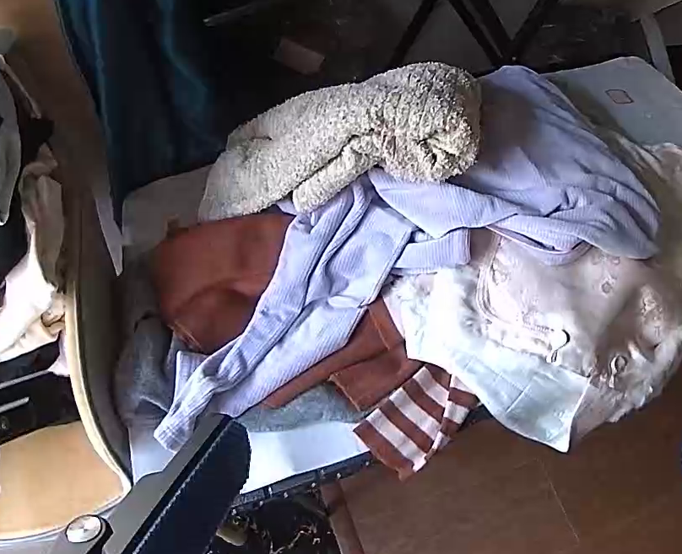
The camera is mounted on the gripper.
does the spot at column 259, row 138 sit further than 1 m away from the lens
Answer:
no
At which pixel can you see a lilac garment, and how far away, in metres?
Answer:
column 515, row 185, 0.503 m
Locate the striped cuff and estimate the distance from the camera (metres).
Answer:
column 414, row 421, 0.504 m
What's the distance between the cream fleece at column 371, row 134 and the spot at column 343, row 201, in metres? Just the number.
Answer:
0.094
